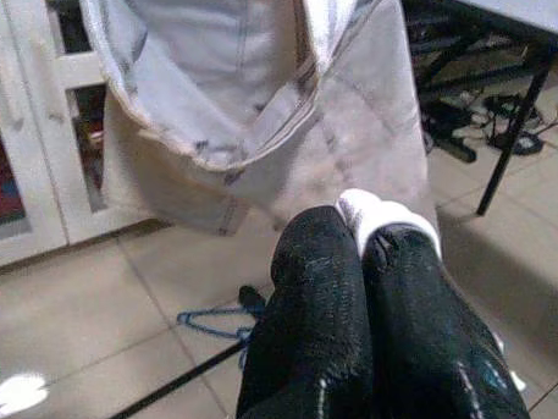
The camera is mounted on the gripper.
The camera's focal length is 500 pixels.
distance from camera to pixel [359, 141] - 568 millimetres
pixel [366, 257] observed depth - 78 millimetres
range pixel [349, 324] to pixel [141, 349] - 984 millimetres
